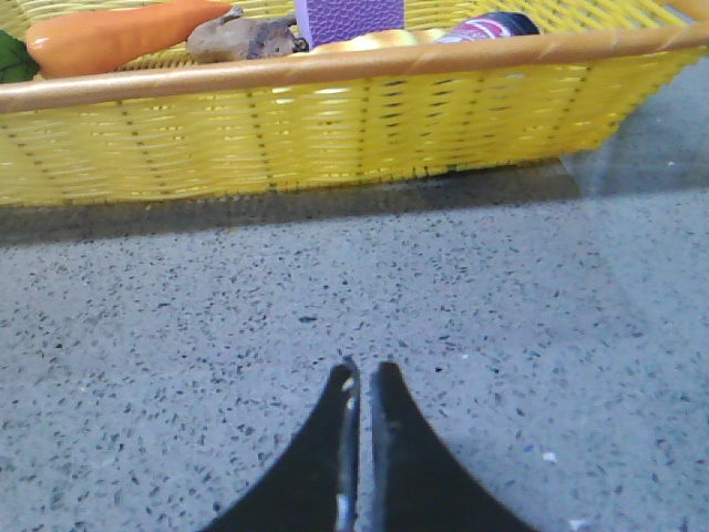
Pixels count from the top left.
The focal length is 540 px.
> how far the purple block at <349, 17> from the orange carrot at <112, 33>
Just about 15.8 centimeters.
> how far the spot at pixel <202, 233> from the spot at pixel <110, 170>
Just about 4.4 centimeters.
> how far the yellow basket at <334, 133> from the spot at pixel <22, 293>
Just about 13.4 centimeters.
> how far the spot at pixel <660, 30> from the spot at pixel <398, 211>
Just about 11.6 centimeters.
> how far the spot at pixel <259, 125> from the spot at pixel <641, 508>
Just about 16.9 centimeters.
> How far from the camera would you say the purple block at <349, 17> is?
32.5 centimeters.
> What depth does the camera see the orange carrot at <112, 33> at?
Approximately 35.6 centimeters.
